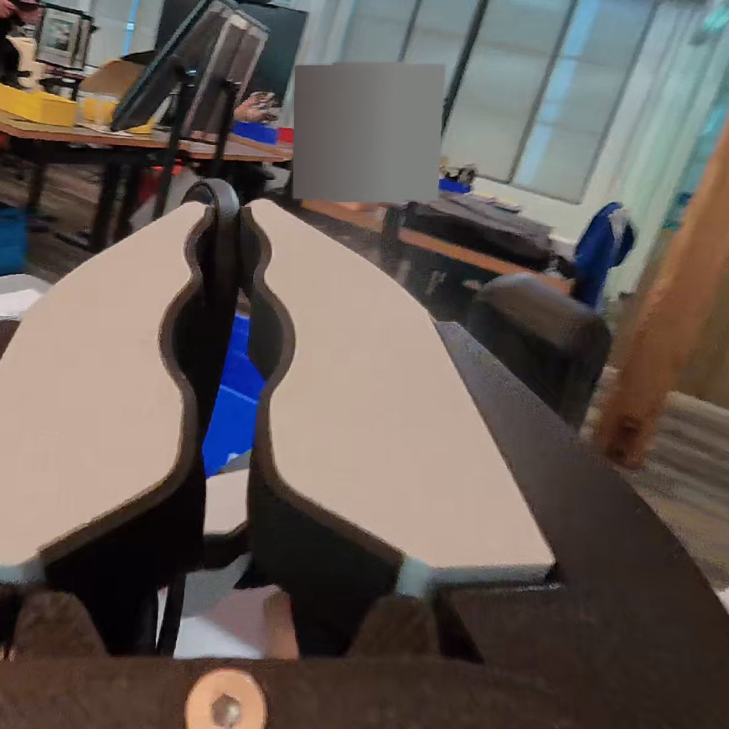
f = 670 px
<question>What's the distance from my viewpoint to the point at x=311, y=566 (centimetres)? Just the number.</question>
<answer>7.5</answer>
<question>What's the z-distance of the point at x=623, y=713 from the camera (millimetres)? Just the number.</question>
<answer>64</answer>
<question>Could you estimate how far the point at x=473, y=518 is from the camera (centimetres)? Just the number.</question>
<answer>7.5</answer>
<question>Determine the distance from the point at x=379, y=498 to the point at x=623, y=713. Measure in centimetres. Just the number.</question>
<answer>2.5</answer>
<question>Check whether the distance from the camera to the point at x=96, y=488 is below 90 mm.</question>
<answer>yes</answer>
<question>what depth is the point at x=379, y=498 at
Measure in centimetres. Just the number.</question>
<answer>7.5</answer>
